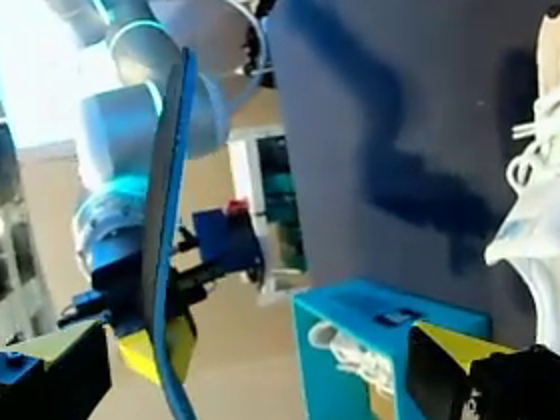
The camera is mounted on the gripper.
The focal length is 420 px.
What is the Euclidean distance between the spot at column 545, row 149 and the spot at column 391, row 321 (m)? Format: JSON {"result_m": 0.33}
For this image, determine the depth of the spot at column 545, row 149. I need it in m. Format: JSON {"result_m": 0.25}
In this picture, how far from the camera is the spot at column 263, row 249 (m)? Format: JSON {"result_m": 1.84}
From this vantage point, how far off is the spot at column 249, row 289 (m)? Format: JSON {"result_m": 2.61}
